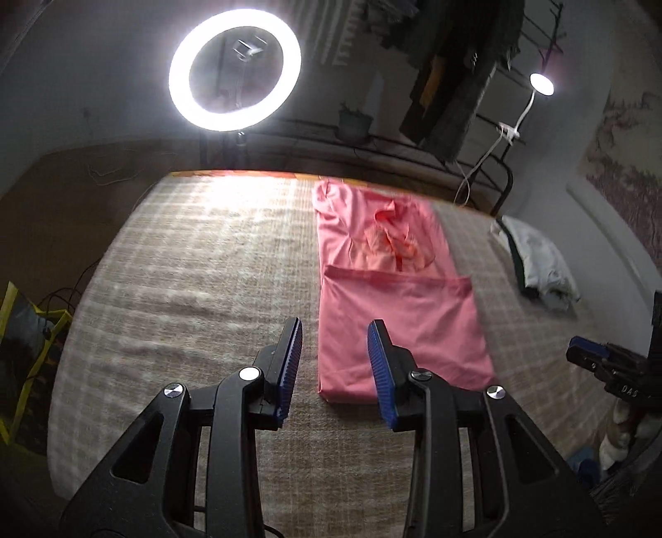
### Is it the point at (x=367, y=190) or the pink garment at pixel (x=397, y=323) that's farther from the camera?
The point at (x=367, y=190)

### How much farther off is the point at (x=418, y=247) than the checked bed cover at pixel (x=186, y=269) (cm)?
About 7.6 cm

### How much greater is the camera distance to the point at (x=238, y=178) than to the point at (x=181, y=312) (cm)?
About 21.4 cm

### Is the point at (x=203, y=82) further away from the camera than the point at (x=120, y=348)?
Yes

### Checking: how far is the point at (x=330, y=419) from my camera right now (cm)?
About 22.9 cm

